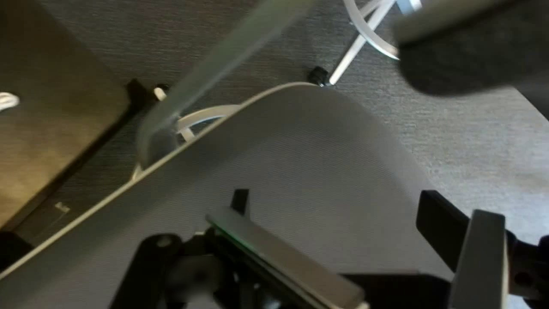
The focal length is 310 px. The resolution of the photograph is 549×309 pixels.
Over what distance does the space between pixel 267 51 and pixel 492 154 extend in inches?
41.57

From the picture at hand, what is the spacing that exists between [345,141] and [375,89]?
925 millimetres

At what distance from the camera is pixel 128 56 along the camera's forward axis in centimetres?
97.3

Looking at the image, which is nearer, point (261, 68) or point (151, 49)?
point (151, 49)

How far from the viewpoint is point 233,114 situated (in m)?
0.28

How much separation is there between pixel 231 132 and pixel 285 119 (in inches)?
2.02

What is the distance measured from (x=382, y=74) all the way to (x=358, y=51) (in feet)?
0.41

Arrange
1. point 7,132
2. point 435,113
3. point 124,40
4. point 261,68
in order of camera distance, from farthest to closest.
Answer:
1. point 435,113
2. point 261,68
3. point 124,40
4. point 7,132

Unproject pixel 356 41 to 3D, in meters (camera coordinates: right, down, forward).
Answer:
(0.266, -0.380, 1.043)

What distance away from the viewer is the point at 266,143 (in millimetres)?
281

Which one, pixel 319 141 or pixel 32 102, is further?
pixel 319 141

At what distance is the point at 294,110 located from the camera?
0.966ft

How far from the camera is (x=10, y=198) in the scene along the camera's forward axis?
0.24 metres

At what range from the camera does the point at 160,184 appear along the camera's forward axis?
0.26 metres

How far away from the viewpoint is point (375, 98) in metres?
1.16

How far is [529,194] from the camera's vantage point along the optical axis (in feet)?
4.76

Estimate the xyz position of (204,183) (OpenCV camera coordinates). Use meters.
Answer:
(-0.061, 0.024, 0.268)

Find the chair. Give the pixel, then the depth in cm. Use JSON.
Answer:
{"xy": [309, 171], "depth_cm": 29.5}
